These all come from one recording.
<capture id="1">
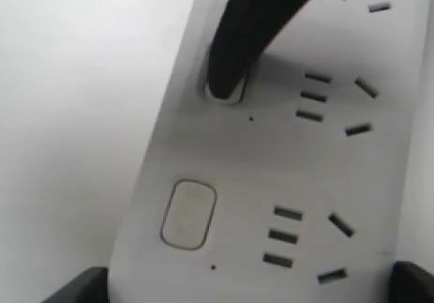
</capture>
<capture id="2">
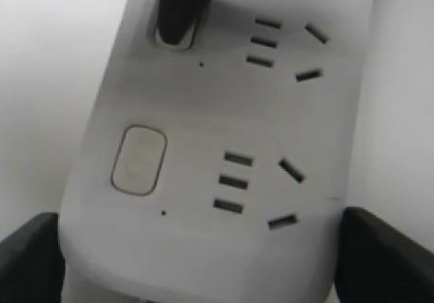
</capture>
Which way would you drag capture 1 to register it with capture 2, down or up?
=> Up.
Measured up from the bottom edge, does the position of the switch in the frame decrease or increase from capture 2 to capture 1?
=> Decrease.
